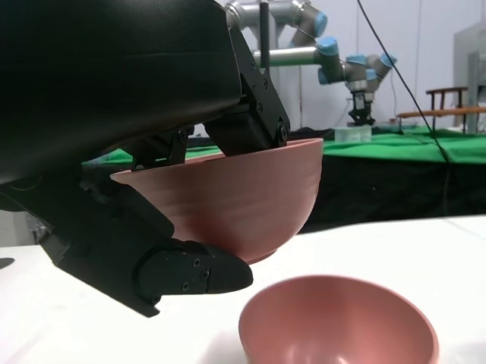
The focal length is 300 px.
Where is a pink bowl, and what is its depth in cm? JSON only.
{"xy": [316, 318], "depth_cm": 24.0}
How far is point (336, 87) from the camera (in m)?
1.938
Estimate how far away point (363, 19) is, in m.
2.011
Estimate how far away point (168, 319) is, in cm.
30.2
